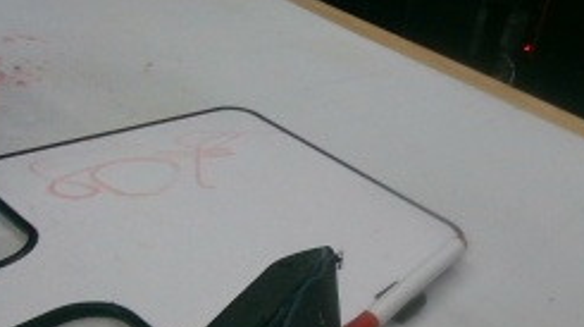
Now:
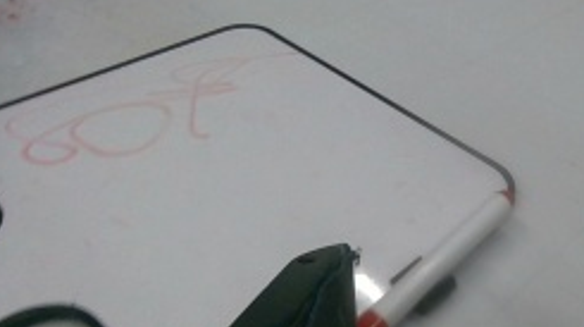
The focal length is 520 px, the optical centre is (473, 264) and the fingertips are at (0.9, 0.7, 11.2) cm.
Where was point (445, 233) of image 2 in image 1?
[414, 266]
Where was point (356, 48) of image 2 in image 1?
[329, 133]
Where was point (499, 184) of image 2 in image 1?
[452, 235]
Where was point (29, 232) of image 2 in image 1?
[64, 249]
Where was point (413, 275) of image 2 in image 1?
[392, 293]
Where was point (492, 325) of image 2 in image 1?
out of view
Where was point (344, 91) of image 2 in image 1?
[323, 163]
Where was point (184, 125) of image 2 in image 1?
[192, 177]
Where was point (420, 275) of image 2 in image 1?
[398, 293]
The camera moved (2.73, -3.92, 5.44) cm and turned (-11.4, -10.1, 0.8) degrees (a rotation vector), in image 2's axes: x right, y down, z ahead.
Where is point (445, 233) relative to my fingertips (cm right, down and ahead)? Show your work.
Same point in image 1: (414, 266)
Lens distortion: small
With the camera's turn undone = (414, 266) rotated by (11.4, 10.1, -0.8) degrees = (505, 161)
Shift in y = 161 - 233 = -72 px
Pixels from centre = 161 - 264 = -103 px
Depth = (focal length * move down - pixels from centre * move ahead) / shift = (520 * (-3.92) - (-103) * 5.44) / (-72) = (-2038.4 - (-560.32)) / (-72) = -1478.08 / (-72) = 20.5 cm
Right of the camera = (x - centre x) * depth / focal length = (445 - 473) * 20.5 / 520 = -1.1 cm
Down from the camera = (y - centre y) * depth / focal length = (233 - 264) * 20.5 / 520 = -1.2 cm
From the fingertips = (right, down, depth) - fingertips = (-1.1, -1.2, 20.5) - (0.9, 0.7, 11.2) = (-2.0, -1.9, 9.3) cm
Between the fingers? no
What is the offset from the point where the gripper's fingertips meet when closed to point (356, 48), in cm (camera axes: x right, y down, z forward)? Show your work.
Same point in image 1: (329, 133)
Lens distortion: small
With the camera's turn undone = (329, 133) rotated by (11.4, 10.1, -0.8) degrees = (415, 24)
Shift in x = 415 - 356 = 59 px
Pixels from centre = 415 - 473 = -58 px
Depth = (focal length * move right - pixels from centre * move ahead) / shift = (520 * 2.73 - (-58) * 5.44) / 59 = (1419.6 - (-315.52)) / 59 = 1735.12 / 59 = 29.4 cm
Right of the camera = (x - centre x) * depth / focal length = (356 - 473) * 29.4 / 520 = -6.6 cm
Down from the camera = (y - centre y) * depth / focal length = (48 - 264) * 29.4 / 520 = -12.2 cm
From the fingertips = (right, down, depth) - fingertips = (-6.6, -12.2, 29.4) - (0.9, 0.7, 11.2) = (-7.5, -12.9, 18.2) cm
Between the fingers? no
